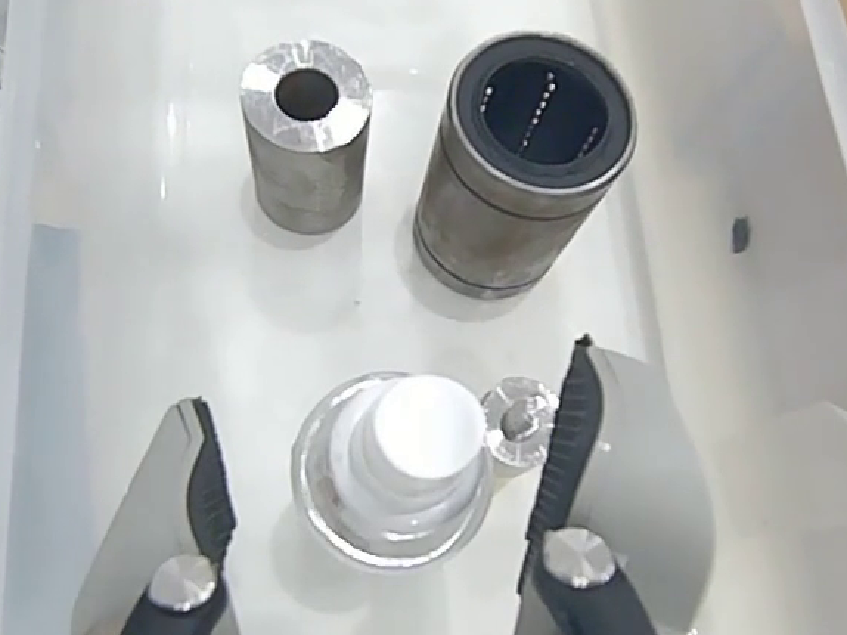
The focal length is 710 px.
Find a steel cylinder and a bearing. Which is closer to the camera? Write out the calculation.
Steel cylinder: at (301, 149), depth: about 20.0 cm
Bearing: at (521, 170), depth: about 17.9 cm
Comparison: 17.9 < 20.0
Answer: bearing
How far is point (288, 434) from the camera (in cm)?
23.1
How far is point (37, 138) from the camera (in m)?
0.144
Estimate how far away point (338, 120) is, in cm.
20.2
